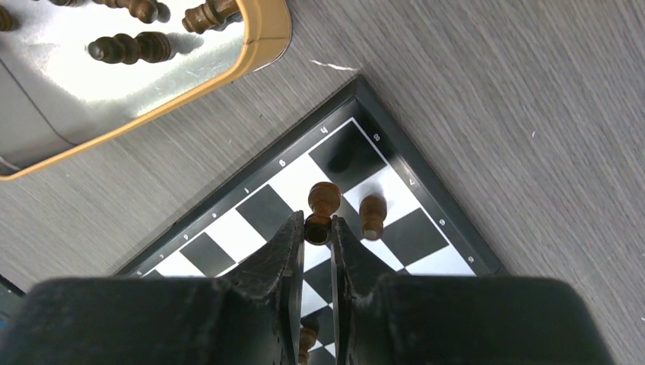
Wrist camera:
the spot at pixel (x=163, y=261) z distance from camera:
244 mm
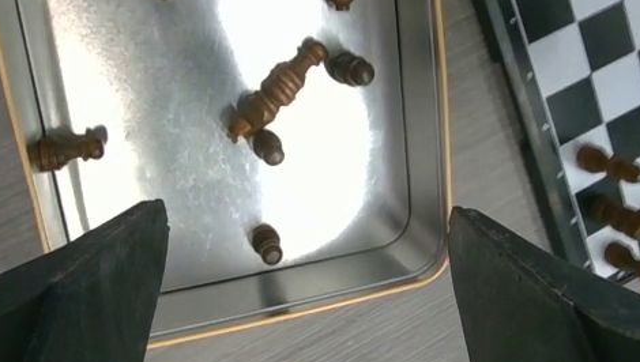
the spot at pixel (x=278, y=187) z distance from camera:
317 mm
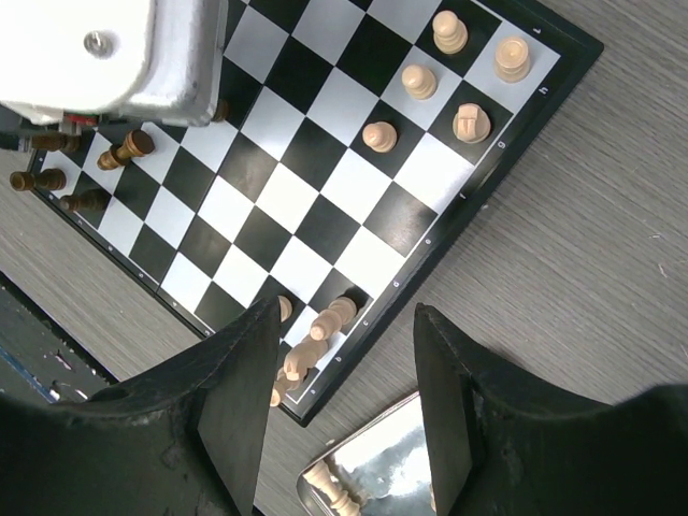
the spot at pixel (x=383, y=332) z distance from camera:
298 mm
